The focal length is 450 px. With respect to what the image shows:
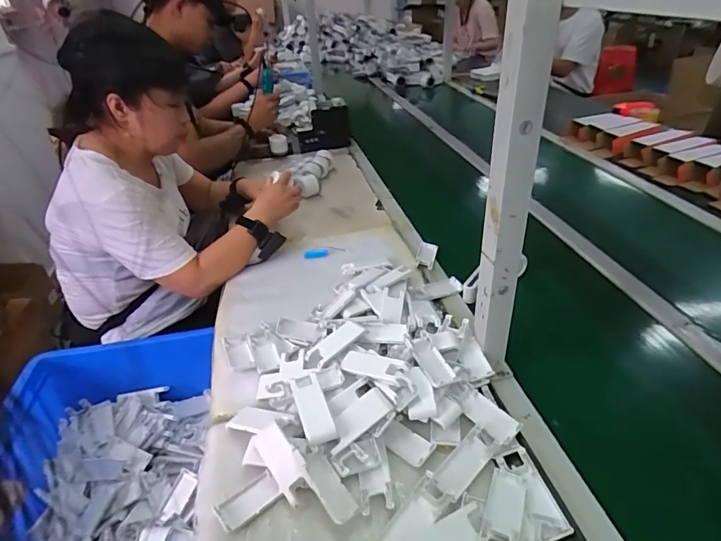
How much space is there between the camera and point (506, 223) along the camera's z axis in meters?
0.581

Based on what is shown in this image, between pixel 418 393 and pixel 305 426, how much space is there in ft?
0.512

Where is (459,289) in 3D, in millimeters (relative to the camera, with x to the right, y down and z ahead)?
(189, 37, 854)

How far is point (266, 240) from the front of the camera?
0.977m

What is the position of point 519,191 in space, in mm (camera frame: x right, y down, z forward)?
(196, -98, 554)

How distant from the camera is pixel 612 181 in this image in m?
1.392

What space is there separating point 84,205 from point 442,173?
3.748 ft

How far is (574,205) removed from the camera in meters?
1.557

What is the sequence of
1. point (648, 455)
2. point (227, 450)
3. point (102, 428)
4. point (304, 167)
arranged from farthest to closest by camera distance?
point (304, 167) → point (102, 428) → point (648, 455) → point (227, 450)

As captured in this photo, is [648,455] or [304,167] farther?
[304,167]

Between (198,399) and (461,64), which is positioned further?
(461,64)

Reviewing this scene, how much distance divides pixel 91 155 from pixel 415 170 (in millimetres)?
1235

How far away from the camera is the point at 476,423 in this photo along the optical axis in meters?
0.598

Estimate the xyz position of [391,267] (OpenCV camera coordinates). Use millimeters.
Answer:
(62, -6, 904)

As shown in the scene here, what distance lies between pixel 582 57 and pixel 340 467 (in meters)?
2.604

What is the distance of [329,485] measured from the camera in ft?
1.745

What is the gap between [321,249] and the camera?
0.989 metres

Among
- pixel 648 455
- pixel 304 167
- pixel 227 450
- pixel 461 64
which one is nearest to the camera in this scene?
pixel 227 450

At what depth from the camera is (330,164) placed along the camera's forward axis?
4.641 ft

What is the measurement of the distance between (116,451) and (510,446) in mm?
693

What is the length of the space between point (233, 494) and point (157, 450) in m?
0.389

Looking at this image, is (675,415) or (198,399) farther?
(198,399)

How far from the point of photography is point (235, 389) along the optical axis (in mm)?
679
